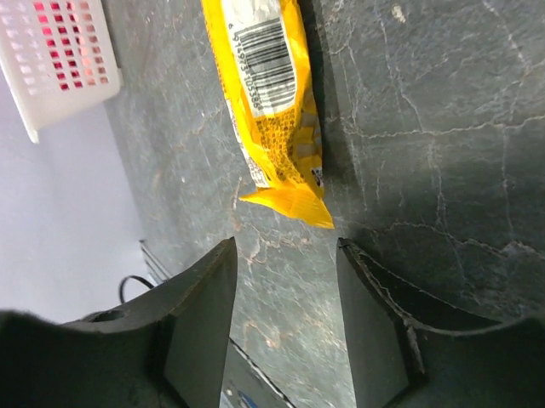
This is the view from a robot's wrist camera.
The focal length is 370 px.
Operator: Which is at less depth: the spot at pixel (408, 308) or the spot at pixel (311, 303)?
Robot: spot at pixel (408, 308)
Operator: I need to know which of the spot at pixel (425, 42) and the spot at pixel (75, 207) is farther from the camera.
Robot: spot at pixel (75, 207)
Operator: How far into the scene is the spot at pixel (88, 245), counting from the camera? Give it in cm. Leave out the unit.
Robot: 72.7
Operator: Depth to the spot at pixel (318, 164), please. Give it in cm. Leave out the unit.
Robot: 14.4
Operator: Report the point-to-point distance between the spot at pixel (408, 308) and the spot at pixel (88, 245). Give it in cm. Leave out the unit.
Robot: 75.7
